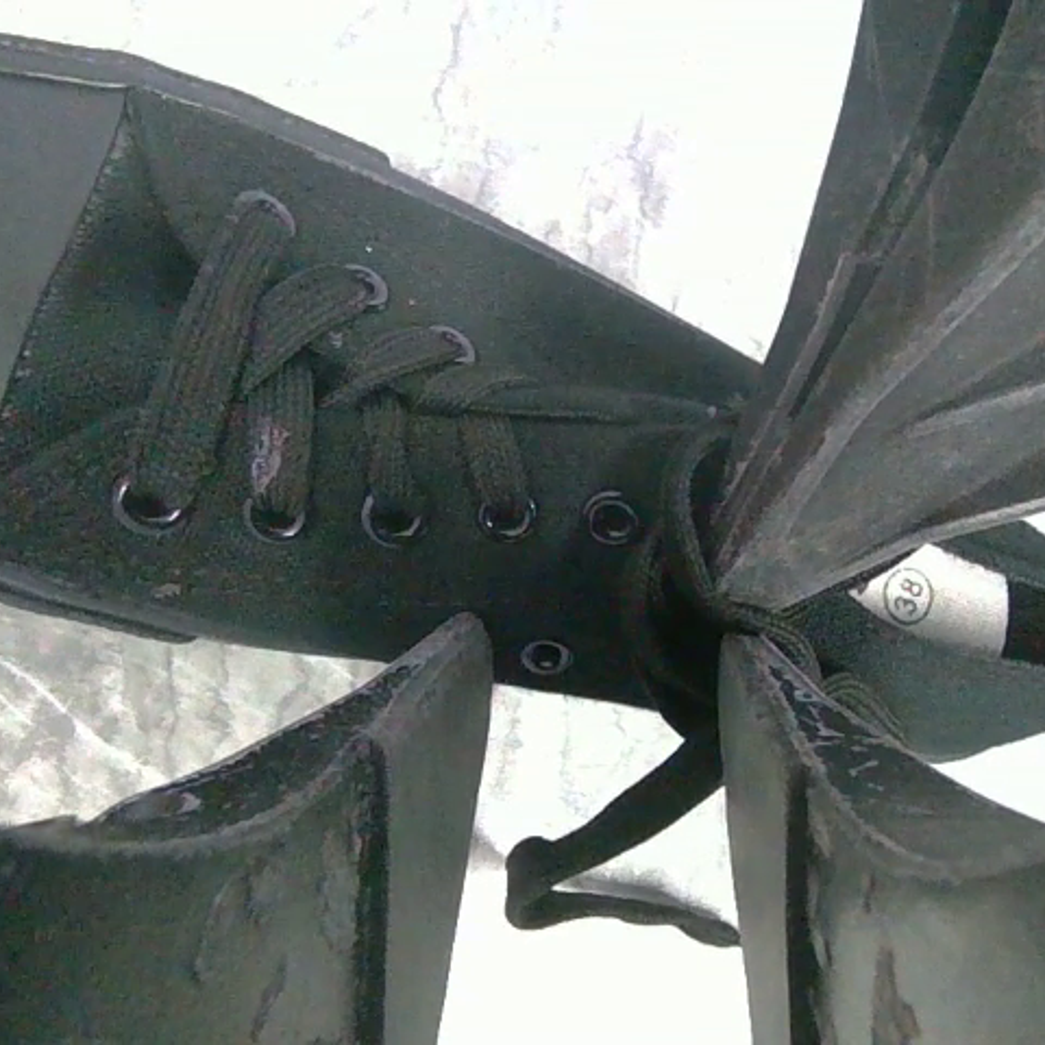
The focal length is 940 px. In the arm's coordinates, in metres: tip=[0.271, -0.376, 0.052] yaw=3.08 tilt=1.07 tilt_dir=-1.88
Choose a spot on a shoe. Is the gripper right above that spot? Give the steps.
Shoe: at (48, 284)
Where the gripper would land: (603, 638)
Gap right in the image ≈ -0.079 m
Gap up in the image ≈ 0.044 m
Image right, in the arm's axes = (cos(yaw), sin(yaw)) = (cos(3.08), sin(3.08)) = (-0.998, 0.062)
Image up, in the arm's axes = (-sin(yaw), cos(yaw)) = (-0.062, -0.998)
Move = gap right × image right + gap up × image up = -0.079 × (-0.998, 0.062) + 0.044 × (-0.062, -0.998) = (0.076, -0.049) m
Goal = tip + move = (0.271, -0.376) + (0.076, -0.049) = (0.347, -0.425) m
Distance to move = √(0.076² + (-0.049)²) = 0.090 m
Lined up (within 0.02 m)? 0.090 ≥ 0.02, so no
